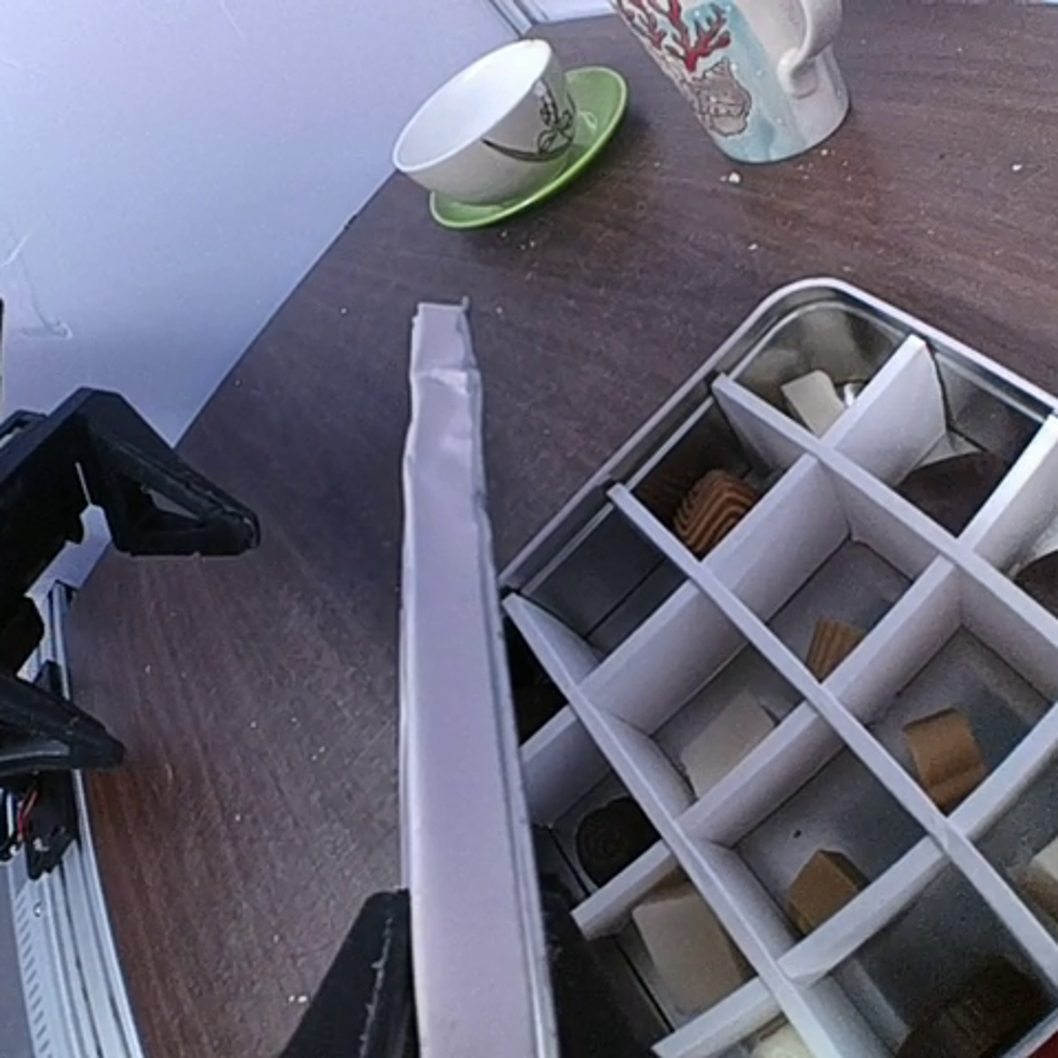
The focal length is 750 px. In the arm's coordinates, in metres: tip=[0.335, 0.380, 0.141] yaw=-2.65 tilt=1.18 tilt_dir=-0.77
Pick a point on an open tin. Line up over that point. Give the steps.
Open tin: at (633, 448)
Where the gripper would land: (715, 948)
Gap right in the picture ≈ 0.010 m, after correcting for the viewing angle (in raw pixels, the point is left of the landing spot)
Gap up in the picture ≈ 0.135 m
Picture right, in the arm's axes = (cos(yaw), sin(yaw)) = (cos(-2.65), sin(-2.65)) = (-0.882, -0.472)
Picture up, in the arm's axes = (-sin(yaw), cos(yaw)) = (0.472, -0.882)
Move = gap right * picture right + gap up * picture up = 0.010 * (-0.882, -0.472) + 0.135 * (0.472, -0.882) = (0.055, -0.124) m
Goal = tip + move = (0.335, 0.380) + (0.055, -0.124) = (0.390, 0.256) m
Distance to move = sqrt(0.055^2 + (-0.124)^2) = 0.136 m
Lined up before moving (within 0.02 m)? 0.136 >= 0.02, so no
